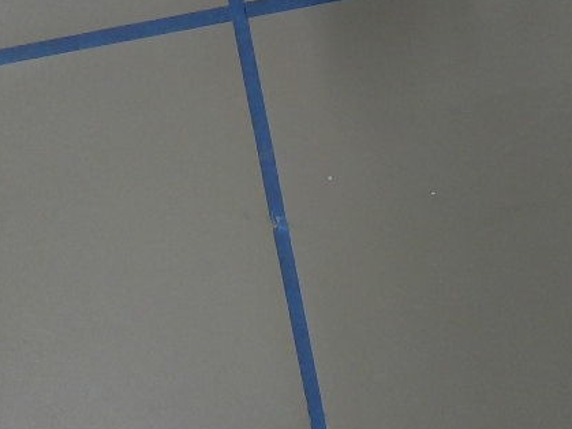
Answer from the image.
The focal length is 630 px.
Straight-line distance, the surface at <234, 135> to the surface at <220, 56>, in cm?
5.0
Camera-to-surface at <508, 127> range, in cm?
39.5
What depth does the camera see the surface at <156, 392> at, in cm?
42.3
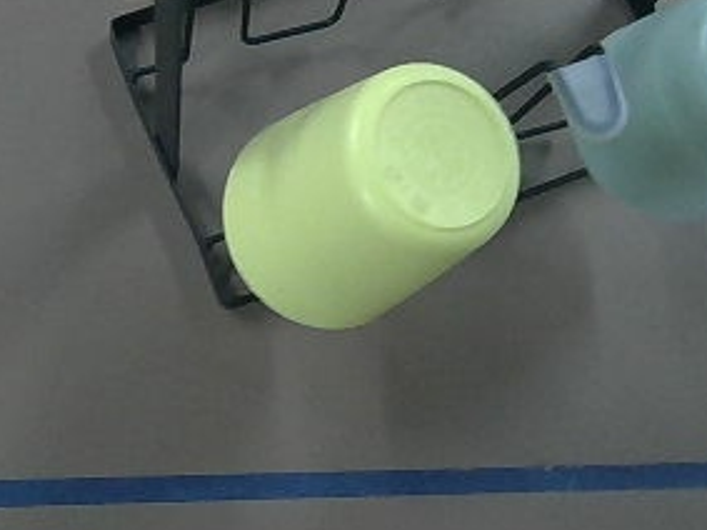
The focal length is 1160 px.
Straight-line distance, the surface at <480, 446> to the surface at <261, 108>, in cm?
16.6
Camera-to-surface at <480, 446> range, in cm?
47.6
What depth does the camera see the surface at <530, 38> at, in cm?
52.1
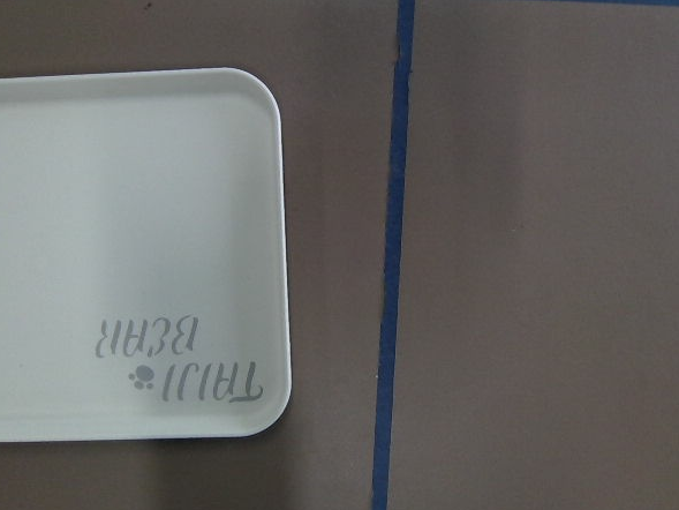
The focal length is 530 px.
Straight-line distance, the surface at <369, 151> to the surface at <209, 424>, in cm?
20.0
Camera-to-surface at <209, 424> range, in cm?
33.9
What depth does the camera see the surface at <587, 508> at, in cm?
34.1
